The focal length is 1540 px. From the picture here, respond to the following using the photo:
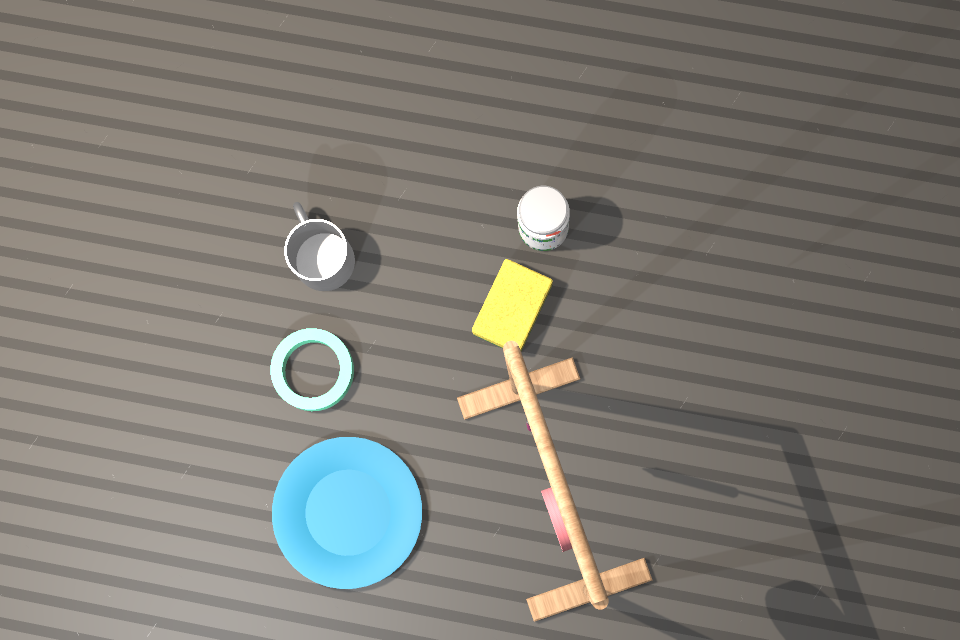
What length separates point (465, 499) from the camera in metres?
1.992

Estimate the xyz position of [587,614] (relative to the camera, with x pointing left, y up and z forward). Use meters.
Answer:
(-0.138, -0.377, 1.964)

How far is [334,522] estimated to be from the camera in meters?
1.991

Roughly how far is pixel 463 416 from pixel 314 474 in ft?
0.682

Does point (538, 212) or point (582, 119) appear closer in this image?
point (538, 212)

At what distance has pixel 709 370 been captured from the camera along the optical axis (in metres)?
2.003

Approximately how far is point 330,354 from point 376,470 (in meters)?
0.166

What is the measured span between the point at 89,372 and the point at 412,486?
458 millimetres

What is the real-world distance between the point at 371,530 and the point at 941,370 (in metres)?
0.767

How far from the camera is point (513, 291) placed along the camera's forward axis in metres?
1.992

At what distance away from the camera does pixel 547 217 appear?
75.89 inches

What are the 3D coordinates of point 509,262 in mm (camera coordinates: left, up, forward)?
(-38, 75, 1998)

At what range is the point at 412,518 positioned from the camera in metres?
1.978

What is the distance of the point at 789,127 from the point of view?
2045mm

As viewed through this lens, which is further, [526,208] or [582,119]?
[582,119]

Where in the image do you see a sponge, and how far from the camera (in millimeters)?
(512, 305), 1990 millimeters

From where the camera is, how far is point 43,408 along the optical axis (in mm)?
2033
